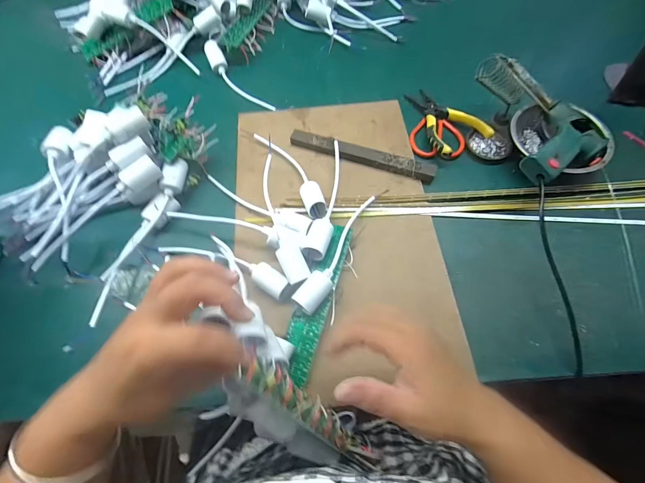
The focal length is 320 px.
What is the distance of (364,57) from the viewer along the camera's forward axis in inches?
22.22

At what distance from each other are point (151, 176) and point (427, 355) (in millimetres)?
383

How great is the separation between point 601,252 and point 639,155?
0.22 meters

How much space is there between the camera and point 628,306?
0.34 metres

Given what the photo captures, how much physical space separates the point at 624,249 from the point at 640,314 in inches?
2.79

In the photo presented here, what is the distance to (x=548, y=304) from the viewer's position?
0.36m

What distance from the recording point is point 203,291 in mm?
195

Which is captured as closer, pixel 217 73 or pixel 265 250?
pixel 265 250

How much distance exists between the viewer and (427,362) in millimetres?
211

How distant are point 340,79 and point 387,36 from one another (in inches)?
5.27

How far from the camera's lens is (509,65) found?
0.44 m

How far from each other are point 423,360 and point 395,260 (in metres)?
0.19

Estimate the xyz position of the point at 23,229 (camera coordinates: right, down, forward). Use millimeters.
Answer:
(-395, -16, 418)

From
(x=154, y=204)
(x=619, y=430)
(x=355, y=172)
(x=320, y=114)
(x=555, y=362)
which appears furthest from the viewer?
(x=619, y=430)

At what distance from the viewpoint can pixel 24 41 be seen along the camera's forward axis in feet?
2.38

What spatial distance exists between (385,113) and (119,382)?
481 mm

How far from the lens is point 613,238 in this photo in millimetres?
370

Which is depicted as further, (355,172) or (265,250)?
(355,172)

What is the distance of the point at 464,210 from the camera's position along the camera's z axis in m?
0.43

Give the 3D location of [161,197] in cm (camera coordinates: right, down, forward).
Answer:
(-21.4, -5.9, 42.0)

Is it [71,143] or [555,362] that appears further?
[71,143]

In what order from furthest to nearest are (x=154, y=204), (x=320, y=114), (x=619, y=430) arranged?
(x=619, y=430) → (x=320, y=114) → (x=154, y=204)

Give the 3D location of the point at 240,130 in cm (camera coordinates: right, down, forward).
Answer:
(-12.8, -17.4, 49.5)
